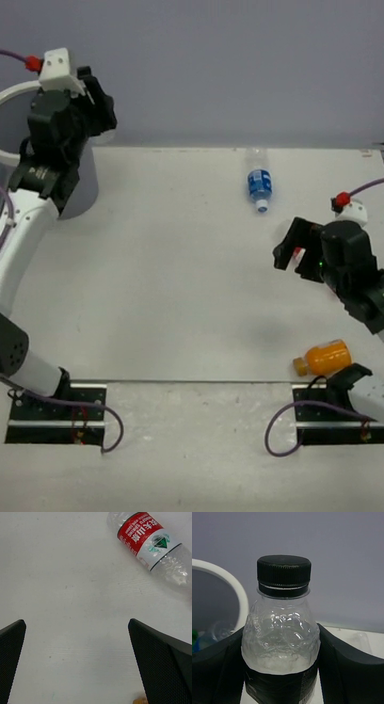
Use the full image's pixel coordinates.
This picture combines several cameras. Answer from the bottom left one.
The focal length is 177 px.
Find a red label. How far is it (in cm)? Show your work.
Location: (139, 530)
Endpoints: (127, 520), (146, 539)
Size in pixels = √((146 - 127)² + (539 - 520)²) = 27 px
Physical size ≈ 4.5 cm
Depth = focal length × physical size / size in pixels = 177 × 4.5 / 27 = 29.5 cm
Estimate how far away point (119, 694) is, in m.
0.341
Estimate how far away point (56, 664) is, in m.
0.389
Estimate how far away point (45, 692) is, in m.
0.395
